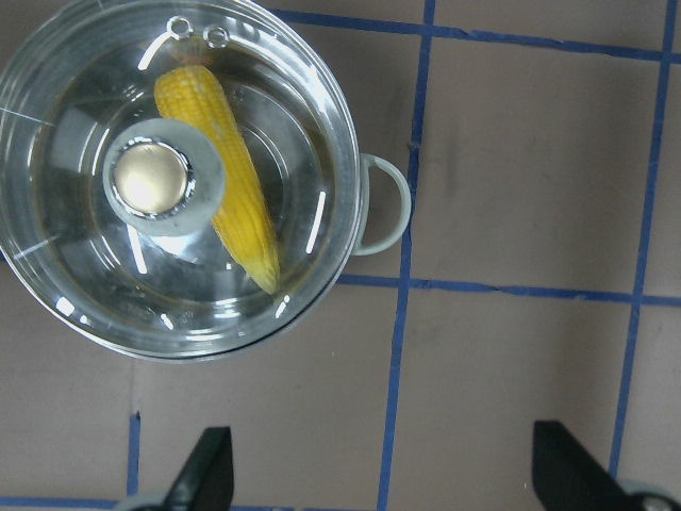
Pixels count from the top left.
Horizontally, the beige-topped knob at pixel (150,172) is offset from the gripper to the left.
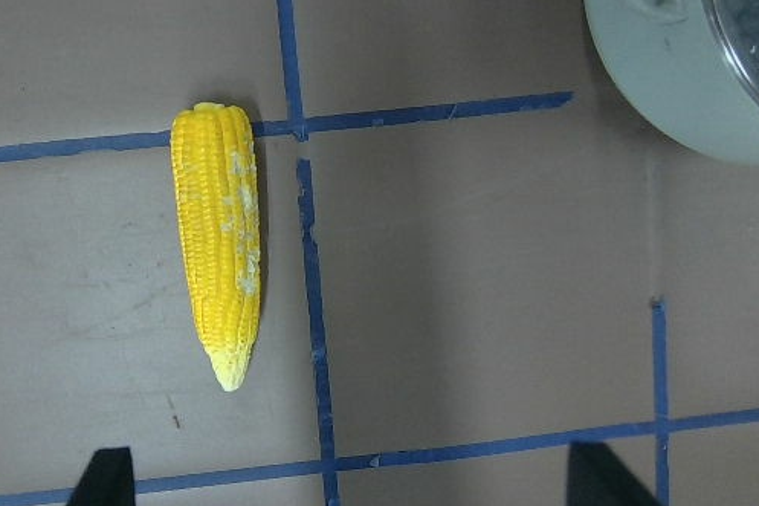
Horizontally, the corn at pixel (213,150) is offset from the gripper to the left.
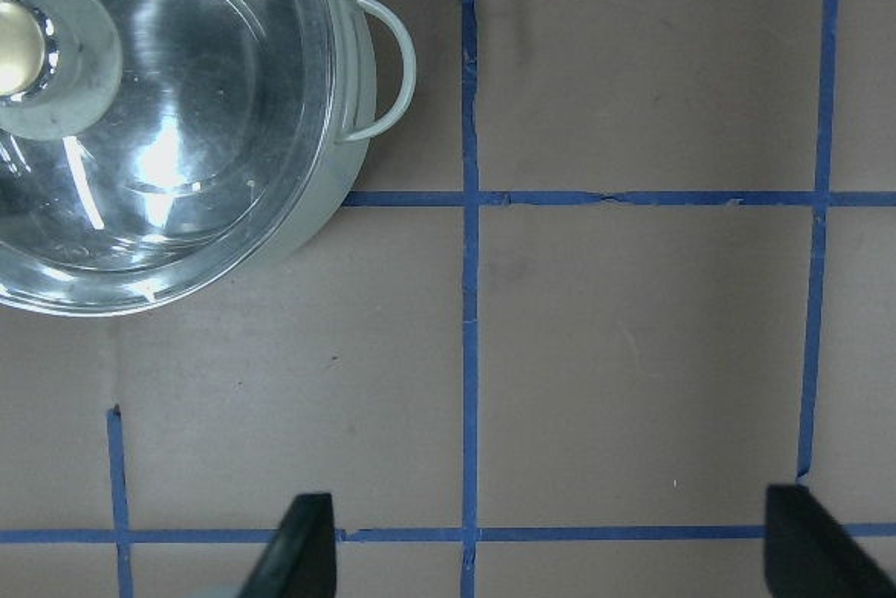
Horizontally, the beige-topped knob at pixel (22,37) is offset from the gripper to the left.
